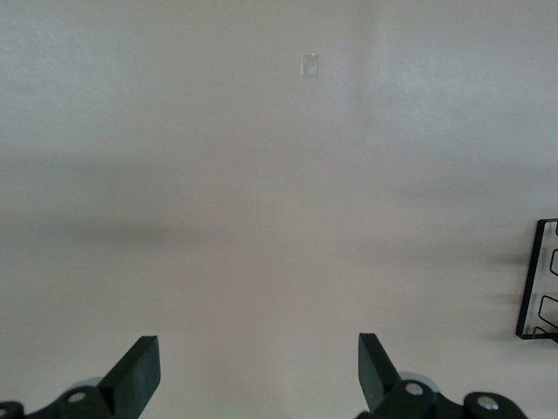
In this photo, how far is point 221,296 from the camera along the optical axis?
0.550 metres

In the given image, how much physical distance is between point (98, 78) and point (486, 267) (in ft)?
2.193

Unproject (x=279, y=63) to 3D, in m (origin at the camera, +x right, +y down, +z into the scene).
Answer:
(-0.003, -0.206, 0.462)

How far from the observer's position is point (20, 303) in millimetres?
525

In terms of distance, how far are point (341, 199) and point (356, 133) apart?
3.99 inches

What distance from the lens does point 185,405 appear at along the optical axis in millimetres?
602

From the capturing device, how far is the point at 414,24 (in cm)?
46.3

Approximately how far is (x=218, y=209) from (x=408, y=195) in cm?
29.6

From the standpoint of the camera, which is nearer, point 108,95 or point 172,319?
point 108,95

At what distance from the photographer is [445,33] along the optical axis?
0.469 meters

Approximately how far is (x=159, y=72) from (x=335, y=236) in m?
0.347

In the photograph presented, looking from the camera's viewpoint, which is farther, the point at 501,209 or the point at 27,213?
the point at 501,209

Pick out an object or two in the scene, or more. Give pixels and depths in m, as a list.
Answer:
- rack [539, 279]: 0.583 m

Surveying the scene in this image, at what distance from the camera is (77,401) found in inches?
4.00

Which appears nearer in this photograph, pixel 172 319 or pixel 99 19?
pixel 99 19

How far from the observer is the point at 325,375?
0.609 metres

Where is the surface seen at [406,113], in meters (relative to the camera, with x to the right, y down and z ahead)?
(0.184, -0.147, 0.495)

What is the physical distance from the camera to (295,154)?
19.59 inches
